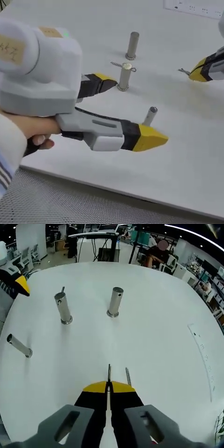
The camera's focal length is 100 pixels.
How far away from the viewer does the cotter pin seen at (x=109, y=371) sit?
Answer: 15 centimetres
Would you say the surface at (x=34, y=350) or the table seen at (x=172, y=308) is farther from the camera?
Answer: the table seen at (x=172, y=308)
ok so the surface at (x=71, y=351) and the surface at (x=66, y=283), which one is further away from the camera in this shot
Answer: the surface at (x=66, y=283)
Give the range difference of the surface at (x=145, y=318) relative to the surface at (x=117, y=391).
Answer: 15 centimetres
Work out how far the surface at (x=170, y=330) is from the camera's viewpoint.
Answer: 23 centimetres
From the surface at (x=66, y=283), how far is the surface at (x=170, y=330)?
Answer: 34 centimetres
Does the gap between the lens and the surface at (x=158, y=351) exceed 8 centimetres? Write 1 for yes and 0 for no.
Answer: 1
